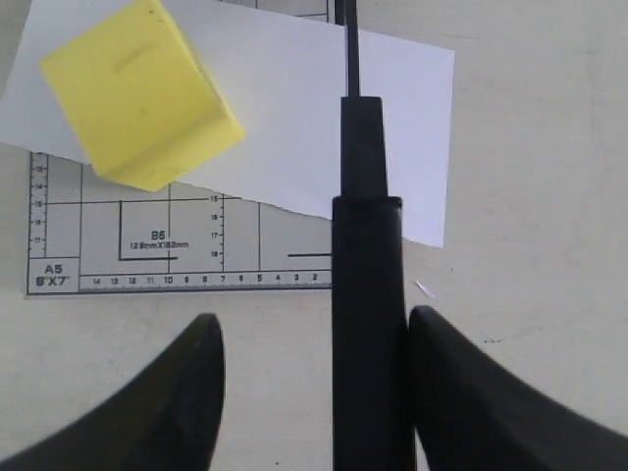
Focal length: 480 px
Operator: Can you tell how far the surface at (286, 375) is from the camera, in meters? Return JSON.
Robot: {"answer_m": 0.296}
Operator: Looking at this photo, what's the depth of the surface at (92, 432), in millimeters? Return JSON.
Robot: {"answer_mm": 70}
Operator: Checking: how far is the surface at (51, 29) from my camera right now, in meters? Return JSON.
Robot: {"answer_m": 0.286}
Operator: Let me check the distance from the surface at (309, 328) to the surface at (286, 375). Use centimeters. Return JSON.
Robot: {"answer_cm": 3.2}
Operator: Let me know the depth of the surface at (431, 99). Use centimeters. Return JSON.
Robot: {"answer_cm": 27.1}
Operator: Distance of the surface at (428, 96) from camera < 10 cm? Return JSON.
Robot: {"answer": false}
